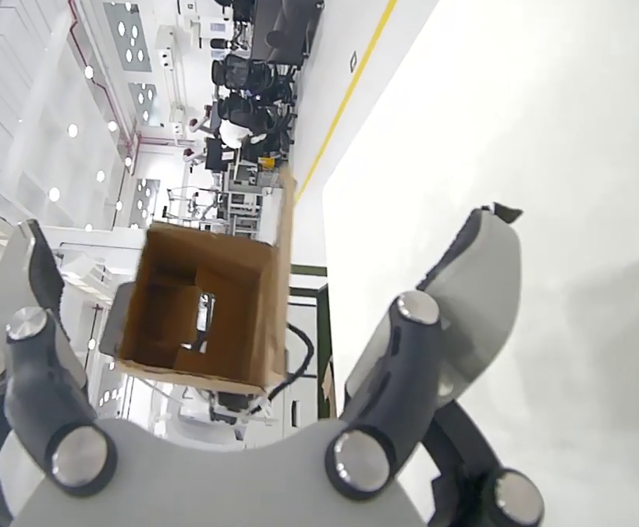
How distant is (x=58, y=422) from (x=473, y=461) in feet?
0.264

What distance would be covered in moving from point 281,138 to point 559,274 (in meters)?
3.723

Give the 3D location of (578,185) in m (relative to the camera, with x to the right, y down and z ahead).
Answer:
(0.161, -0.049, 0.257)

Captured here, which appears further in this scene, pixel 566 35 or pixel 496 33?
pixel 496 33

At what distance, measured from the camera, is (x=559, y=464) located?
27.8 cm

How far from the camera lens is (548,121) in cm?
27.4

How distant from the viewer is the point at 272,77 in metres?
3.324

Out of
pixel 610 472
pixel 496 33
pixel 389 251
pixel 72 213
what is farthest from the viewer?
pixel 72 213

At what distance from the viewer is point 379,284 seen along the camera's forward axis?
21.39 inches

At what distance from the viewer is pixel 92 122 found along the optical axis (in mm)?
5384

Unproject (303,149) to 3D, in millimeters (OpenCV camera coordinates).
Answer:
(-157, -1091, 3547)

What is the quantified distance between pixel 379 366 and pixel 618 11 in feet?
0.874

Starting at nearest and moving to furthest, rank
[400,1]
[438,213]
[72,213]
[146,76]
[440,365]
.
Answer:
[440,365]
[438,213]
[400,1]
[72,213]
[146,76]

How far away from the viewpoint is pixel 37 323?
0.238 ft

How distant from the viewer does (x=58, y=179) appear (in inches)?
187.55

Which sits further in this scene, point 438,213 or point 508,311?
point 438,213

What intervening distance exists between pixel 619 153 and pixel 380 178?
326 mm

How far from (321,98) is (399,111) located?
2.800 meters

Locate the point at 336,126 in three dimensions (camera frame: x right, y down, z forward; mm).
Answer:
(125, -971, 2643)

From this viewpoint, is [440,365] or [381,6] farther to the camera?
[381,6]

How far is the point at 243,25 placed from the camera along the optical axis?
2997 millimetres

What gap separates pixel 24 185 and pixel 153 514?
5.627 metres

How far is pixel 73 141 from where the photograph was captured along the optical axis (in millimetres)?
5077
